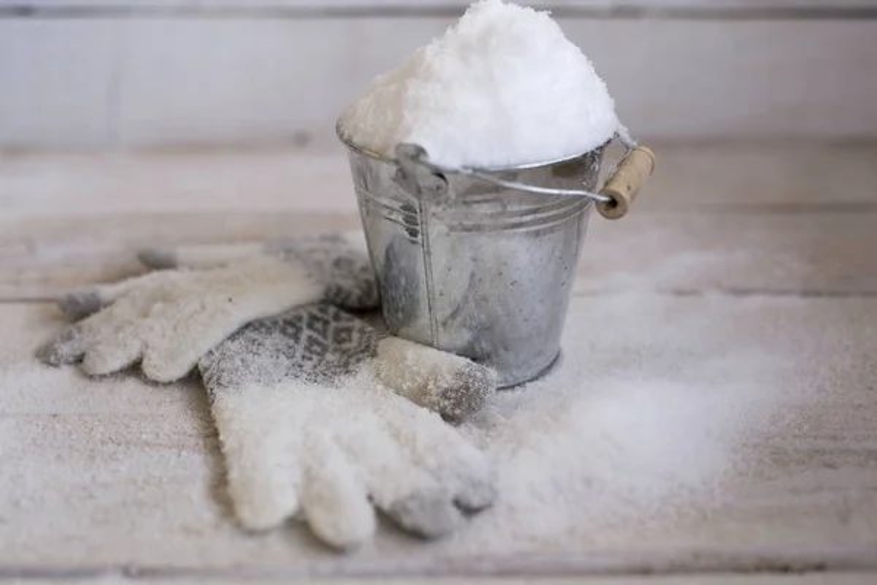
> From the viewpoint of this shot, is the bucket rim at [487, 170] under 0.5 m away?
no
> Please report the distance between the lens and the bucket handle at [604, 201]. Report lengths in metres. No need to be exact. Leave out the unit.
0.67
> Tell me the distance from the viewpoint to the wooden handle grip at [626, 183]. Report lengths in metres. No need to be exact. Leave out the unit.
0.68
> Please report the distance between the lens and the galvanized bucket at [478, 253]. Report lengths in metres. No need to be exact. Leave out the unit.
0.69
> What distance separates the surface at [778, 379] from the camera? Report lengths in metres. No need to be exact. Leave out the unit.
0.73
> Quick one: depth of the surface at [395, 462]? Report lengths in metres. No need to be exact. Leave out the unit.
0.63
